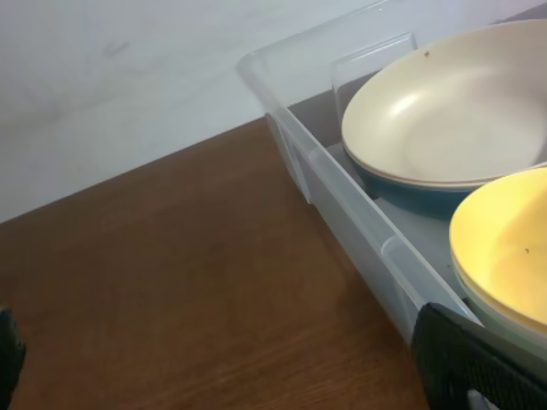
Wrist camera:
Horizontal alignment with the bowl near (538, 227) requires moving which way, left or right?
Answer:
Right.
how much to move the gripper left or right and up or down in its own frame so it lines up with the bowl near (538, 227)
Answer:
7.6 in to the right, then 2.4 in down.
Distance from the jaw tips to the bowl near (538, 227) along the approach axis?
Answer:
5.5 in.
